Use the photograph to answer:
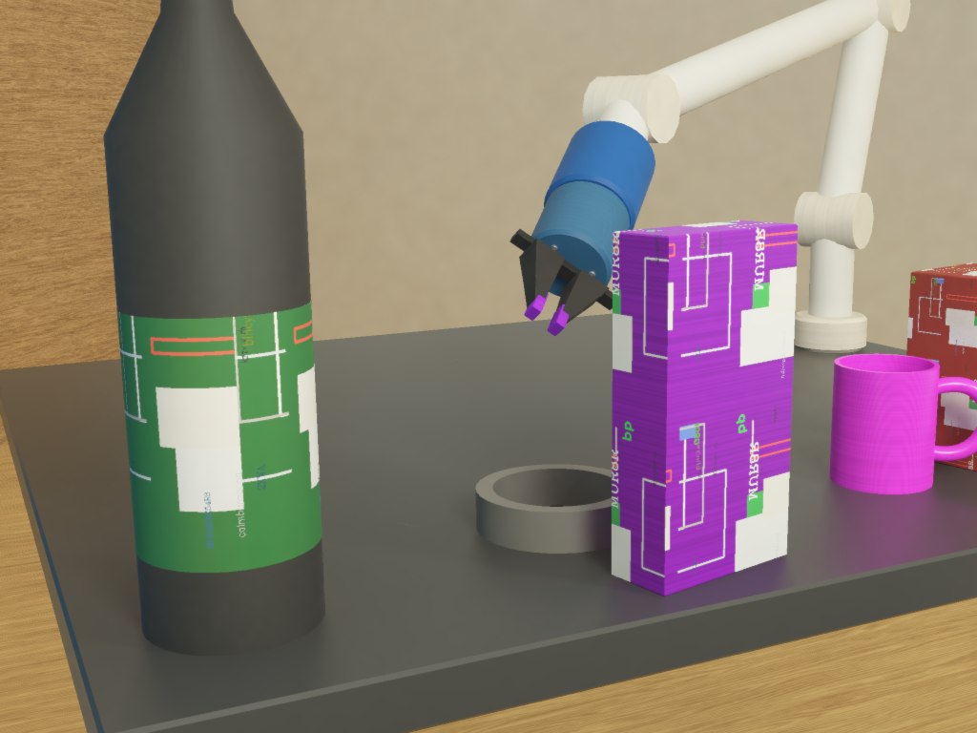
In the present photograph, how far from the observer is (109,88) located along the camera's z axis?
433.6cm

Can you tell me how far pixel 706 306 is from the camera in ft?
1.93

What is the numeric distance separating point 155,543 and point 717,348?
0.29 m

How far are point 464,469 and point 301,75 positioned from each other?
4.02 meters

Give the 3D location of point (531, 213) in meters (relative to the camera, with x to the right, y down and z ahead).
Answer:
(0.160, -0.564, 4.412)

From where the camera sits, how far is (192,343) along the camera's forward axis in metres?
0.52

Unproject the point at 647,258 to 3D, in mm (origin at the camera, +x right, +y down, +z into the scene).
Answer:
(77, -52, 580)

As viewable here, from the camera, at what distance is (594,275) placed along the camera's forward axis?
0.88 metres

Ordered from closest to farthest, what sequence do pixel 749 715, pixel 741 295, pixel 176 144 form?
1. pixel 176 144
2. pixel 741 295
3. pixel 749 715

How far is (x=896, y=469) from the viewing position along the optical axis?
2.488 ft

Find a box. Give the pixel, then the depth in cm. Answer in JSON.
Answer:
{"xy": [701, 400], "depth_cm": 59.7}

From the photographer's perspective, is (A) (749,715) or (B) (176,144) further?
(A) (749,715)

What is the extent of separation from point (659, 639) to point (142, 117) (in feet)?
1.11

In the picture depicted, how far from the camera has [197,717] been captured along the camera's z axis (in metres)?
0.49

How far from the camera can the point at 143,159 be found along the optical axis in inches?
19.84

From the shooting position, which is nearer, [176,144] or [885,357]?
[176,144]

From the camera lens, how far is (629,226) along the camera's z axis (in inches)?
35.91

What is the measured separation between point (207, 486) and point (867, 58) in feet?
3.08
